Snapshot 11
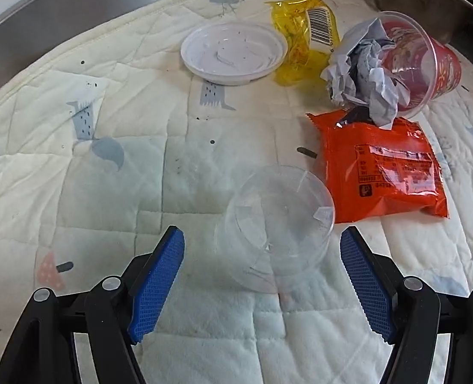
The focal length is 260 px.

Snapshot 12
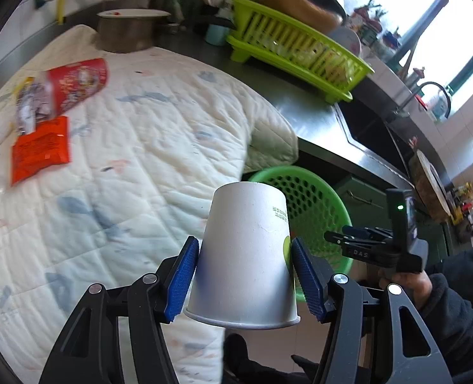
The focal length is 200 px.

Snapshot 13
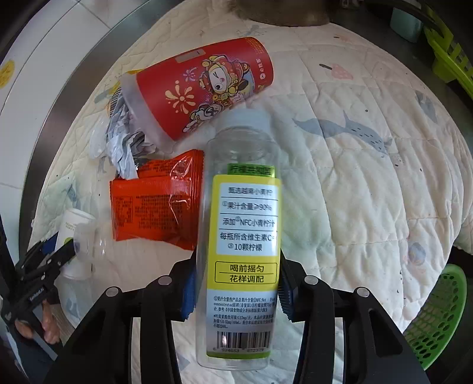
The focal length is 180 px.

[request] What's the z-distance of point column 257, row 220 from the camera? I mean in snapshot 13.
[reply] Approximately 8.5 centimeters.
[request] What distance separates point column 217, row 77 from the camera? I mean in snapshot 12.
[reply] Approximately 34.7 centimeters.
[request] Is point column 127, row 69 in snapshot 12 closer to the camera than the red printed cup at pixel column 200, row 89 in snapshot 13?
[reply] No.
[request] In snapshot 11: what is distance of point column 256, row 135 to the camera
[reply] Approximately 18.4 centimeters.
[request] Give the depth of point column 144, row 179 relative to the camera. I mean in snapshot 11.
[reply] Approximately 16.8 centimeters.
